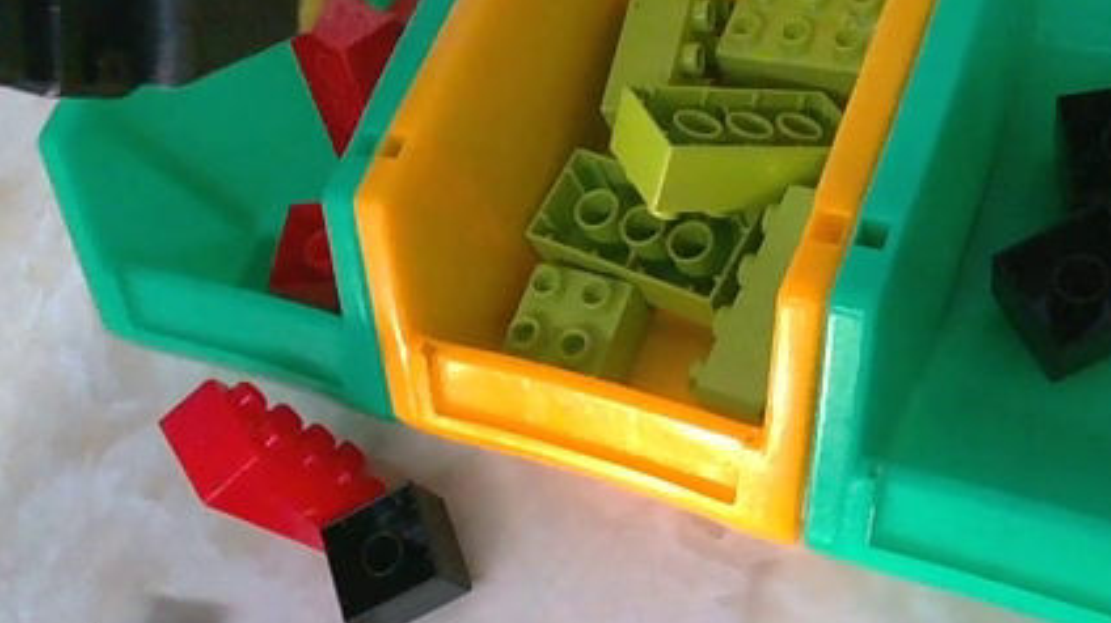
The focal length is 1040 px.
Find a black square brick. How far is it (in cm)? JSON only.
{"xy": [396, 551], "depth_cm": 28.7}
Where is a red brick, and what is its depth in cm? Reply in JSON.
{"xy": [265, 456], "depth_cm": 26.3}
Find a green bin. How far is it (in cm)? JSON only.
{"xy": [1083, 548], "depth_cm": 21.6}
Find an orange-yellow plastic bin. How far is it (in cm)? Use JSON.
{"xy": [598, 414], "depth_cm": 25.7}
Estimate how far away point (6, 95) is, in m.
0.437
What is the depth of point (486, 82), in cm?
27.0
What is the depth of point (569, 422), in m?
0.264
